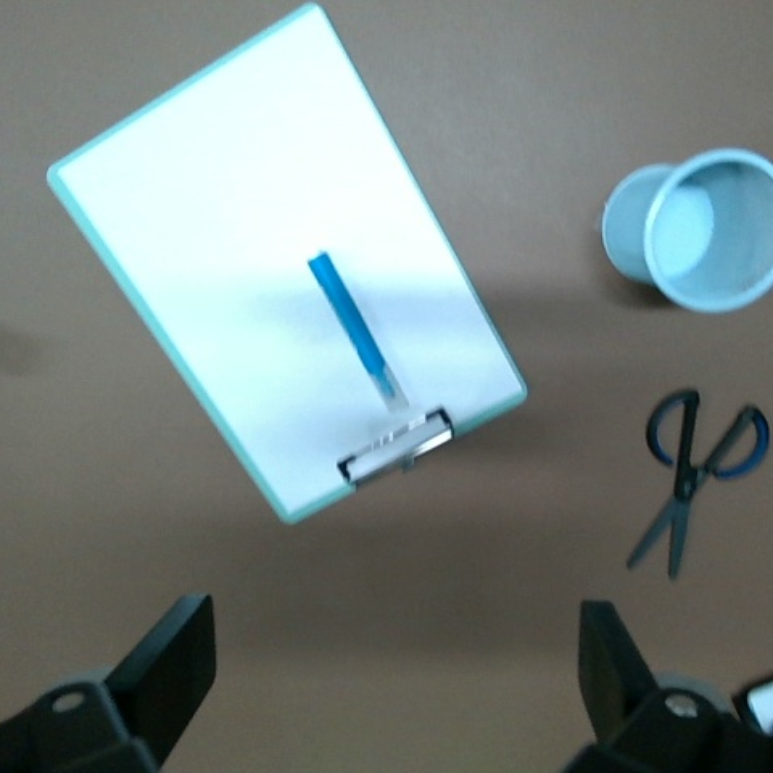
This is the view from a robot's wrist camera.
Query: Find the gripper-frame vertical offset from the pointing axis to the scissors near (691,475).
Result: Down by 1.9 inches
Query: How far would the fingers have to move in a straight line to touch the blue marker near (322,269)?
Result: About 12.4 inches
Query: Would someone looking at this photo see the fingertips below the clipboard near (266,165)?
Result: Yes
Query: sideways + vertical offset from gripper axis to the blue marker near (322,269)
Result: Left by 2.8 inches, up by 4.4 inches
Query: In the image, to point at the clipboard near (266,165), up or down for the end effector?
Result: Up
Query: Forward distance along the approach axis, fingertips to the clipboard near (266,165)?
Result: About 11.4 inches
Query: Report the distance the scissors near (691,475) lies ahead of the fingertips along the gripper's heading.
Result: About 13.0 inches
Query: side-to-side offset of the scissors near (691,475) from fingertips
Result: Right by 8.4 inches
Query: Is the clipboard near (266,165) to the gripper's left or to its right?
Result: Left
